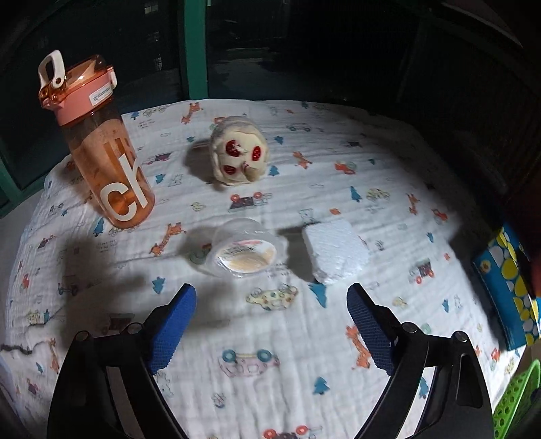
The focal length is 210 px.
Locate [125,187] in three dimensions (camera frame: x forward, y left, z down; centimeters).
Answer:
(18.8, 16.0, -4.7)

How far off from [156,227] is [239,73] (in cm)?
34.2

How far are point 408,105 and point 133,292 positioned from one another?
0.822m

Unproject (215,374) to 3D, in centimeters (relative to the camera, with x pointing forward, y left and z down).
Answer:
(15.1, 5.0, 13.1)

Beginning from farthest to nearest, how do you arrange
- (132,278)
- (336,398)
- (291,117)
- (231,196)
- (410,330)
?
(291,117) > (231,196) > (132,278) > (336,398) > (410,330)

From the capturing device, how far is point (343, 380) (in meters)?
0.152

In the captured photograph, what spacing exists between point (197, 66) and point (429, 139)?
676 millimetres

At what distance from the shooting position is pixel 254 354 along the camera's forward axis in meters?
0.166

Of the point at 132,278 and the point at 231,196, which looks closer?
the point at 132,278

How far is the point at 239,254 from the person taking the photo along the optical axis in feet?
0.622

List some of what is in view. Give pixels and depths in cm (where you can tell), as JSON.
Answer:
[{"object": "orange water bottle", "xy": [105, 152]}, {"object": "clear plastic cup", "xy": [242, 248]}, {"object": "white foam chunk", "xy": [335, 252], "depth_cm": 20.1}, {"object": "small plush toy", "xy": [238, 155], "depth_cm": 23.3}]

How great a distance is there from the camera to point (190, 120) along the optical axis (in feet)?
1.137

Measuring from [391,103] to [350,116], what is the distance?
0.719 feet

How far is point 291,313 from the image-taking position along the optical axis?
0.191 m

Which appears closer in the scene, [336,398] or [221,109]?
[336,398]

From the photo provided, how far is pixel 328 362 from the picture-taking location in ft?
0.536

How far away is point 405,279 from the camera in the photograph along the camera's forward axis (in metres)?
0.216

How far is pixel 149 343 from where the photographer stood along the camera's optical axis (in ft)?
0.211
